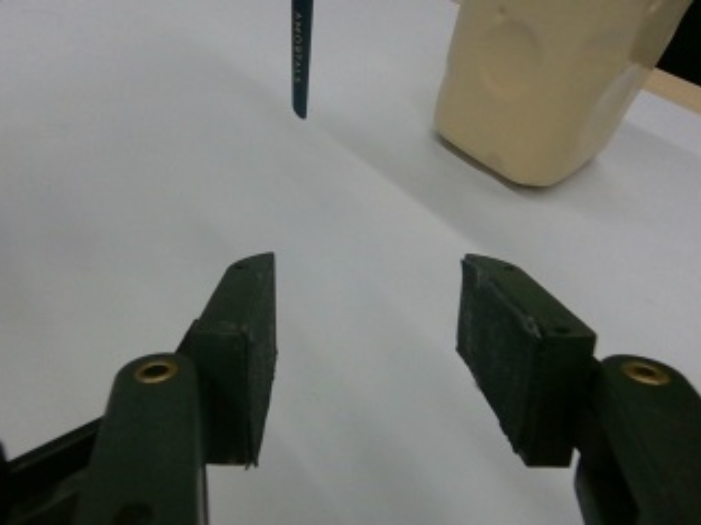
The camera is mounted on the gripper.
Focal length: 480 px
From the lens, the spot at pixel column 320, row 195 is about 9 inches away.
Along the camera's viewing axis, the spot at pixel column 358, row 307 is 8 inches out.
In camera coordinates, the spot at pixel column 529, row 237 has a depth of 9 inches.
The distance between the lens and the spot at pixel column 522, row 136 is 9 inches.
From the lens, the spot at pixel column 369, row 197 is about 10 inches away.
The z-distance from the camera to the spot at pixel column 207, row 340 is 3 inches.
